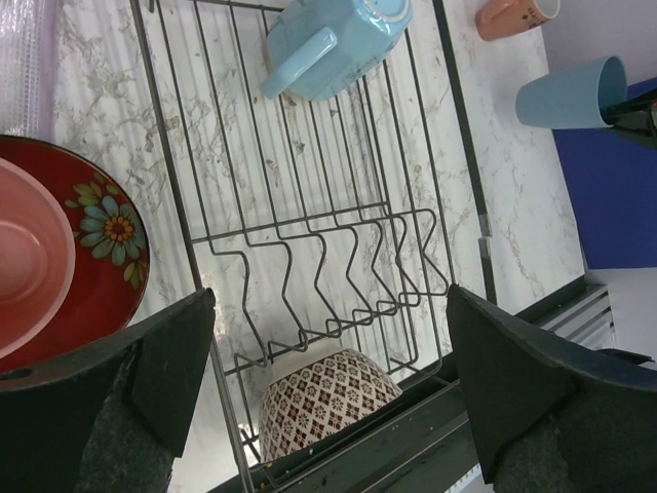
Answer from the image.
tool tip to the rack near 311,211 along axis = 19.8 cm
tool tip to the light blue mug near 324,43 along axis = 21.7 cm
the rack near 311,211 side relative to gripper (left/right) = left
